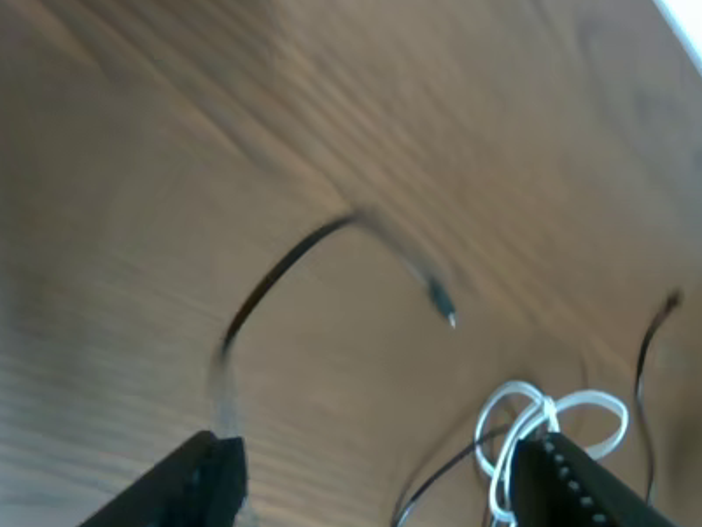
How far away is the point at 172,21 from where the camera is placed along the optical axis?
0.913ft

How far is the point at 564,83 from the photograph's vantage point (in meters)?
0.455

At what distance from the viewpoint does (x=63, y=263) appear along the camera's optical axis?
0.847ft

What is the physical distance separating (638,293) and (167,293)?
0.451 metres

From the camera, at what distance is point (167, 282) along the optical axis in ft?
0.932

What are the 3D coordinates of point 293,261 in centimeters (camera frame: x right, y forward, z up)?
(-3.2, 32.4, 0.1)

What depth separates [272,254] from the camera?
12.42 inches

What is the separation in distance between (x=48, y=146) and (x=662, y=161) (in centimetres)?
53.9

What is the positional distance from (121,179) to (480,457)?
31.5 cm

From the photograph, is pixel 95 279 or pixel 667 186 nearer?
pixel 95 279

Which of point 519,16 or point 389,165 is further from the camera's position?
point 519,16

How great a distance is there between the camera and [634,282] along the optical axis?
1.756ft

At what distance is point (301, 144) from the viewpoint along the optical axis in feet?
1.057

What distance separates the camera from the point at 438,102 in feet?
1.242

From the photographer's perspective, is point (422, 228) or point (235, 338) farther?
point (422, 228)

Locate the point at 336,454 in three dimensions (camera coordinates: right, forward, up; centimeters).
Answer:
(-0.8, 34.8, -11.6)

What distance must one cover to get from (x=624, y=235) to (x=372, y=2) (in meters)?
0.329

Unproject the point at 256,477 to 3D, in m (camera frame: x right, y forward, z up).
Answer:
(-0.052, 0.318, -0.118)

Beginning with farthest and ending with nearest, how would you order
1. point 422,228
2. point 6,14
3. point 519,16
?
1. point 519,16
2. point 422,228
3. point 6,14

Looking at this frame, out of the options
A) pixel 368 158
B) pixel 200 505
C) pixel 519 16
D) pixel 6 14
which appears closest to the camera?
pixel 200 505

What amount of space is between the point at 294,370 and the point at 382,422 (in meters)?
0.077

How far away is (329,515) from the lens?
0.347m

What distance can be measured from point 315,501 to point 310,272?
13.8cm
